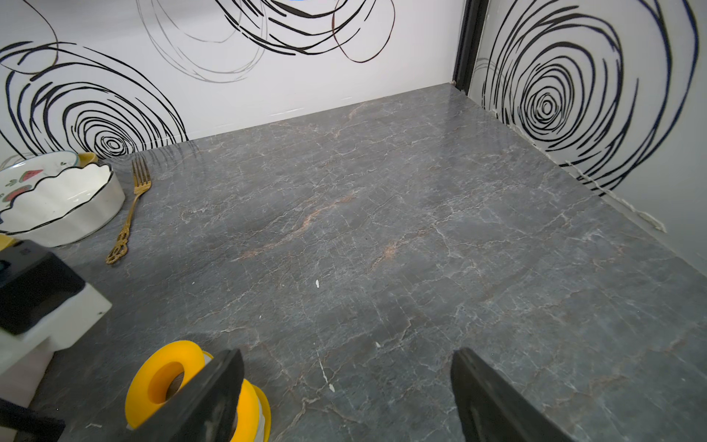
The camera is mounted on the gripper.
- Which direction, left or right, in the camera's frame, would you tell someone to slide the gripper so it sits level with the gold fork near column 130, row 218 side to side?
- Left.
- Which of the gold fork near column 130, row 218 or the spools near column 161, row 356 could the wrist camera touch with a shorter straight move?
- The spools.
